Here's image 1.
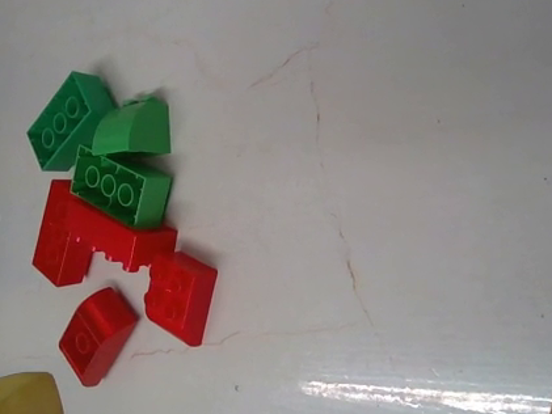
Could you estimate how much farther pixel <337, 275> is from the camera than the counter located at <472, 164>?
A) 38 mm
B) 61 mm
A) 38 mm

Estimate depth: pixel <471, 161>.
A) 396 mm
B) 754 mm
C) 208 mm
C) 208 mm

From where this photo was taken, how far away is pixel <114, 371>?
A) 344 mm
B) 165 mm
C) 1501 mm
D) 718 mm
A) 344 mm

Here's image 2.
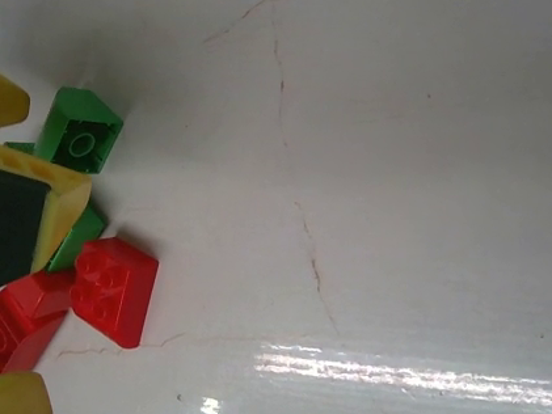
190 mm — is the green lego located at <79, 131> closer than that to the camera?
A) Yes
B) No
B) No

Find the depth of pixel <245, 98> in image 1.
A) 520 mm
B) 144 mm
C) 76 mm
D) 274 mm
D) 274 mm

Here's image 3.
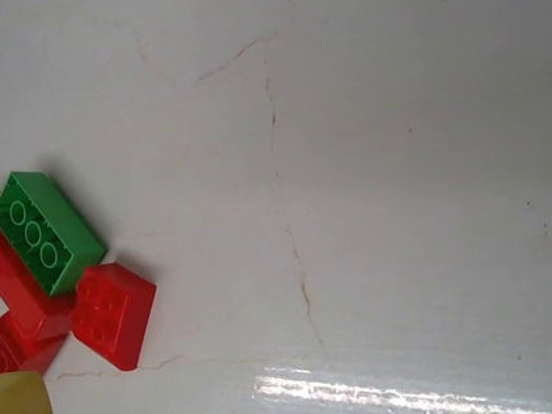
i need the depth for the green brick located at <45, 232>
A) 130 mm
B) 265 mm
B) 265 mm

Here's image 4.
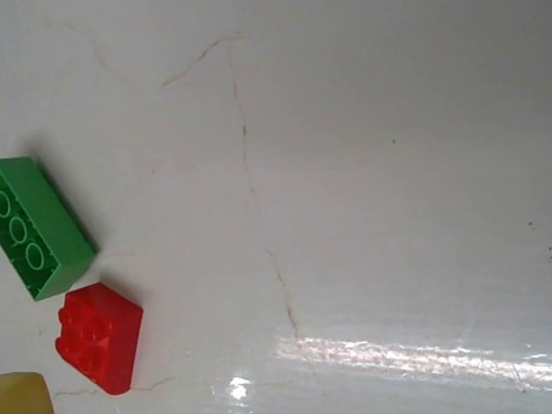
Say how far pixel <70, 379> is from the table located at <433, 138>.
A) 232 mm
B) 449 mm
A) 232 mm

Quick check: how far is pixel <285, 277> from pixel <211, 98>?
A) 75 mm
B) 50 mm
A) 75 mm

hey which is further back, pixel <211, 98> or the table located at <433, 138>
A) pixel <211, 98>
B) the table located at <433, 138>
A) pixel <211, 98>

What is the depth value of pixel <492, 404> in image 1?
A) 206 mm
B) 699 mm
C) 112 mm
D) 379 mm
A) 206 mm

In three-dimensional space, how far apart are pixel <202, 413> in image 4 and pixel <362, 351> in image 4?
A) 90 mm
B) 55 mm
A) 90 mm

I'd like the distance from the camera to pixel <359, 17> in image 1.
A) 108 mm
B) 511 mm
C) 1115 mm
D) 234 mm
D) 234 mm

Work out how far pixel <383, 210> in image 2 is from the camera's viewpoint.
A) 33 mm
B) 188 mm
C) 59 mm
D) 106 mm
B) 188 mm

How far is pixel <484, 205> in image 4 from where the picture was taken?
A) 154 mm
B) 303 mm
A) 154 mm

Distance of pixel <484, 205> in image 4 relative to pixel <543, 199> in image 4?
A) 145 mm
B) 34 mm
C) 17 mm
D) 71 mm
C) 17 mm

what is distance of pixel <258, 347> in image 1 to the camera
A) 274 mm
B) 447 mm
A) 274 mm

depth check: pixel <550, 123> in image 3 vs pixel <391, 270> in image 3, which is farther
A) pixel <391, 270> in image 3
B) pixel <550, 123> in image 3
A) pixel <391, 270> in image 3

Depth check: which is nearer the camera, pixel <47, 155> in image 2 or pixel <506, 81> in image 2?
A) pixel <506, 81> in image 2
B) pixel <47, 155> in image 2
A) pixel <506, 81> in image 2

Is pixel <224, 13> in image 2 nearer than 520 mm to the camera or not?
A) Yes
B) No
A) Yes

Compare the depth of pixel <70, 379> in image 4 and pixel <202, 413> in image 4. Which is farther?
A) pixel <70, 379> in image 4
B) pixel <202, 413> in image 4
A) pixel <70, 379> in image 4

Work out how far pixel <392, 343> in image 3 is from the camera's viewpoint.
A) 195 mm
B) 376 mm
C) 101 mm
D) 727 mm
A) 195 mm

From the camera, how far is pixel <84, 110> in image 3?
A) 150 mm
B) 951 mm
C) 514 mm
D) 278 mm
D) 278 mm

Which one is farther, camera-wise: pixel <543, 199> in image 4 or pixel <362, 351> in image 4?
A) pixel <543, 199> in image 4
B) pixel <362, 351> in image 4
B) pixel <362, 351> in image 4

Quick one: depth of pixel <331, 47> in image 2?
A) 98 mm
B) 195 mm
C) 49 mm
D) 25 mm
B) 195 mm

